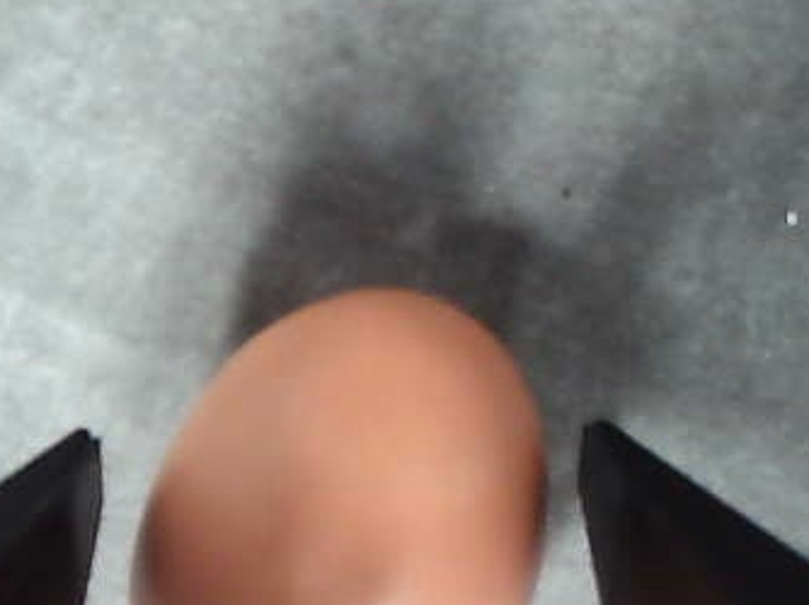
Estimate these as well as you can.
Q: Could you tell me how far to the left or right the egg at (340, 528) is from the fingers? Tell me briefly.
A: 0.1 centimeters left.
